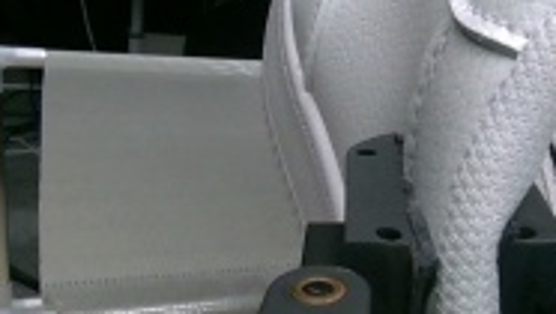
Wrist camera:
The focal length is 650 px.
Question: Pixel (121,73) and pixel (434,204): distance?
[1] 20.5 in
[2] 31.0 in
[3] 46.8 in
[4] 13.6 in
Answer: 4

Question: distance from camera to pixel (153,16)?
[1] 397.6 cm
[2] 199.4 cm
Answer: 2

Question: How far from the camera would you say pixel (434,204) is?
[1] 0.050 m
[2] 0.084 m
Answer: 2

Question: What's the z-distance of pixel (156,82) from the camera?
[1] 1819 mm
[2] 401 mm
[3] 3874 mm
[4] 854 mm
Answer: 2

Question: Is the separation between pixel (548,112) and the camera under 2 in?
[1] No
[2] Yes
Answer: 1

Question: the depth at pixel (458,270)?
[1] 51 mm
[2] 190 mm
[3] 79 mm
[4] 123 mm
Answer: 3

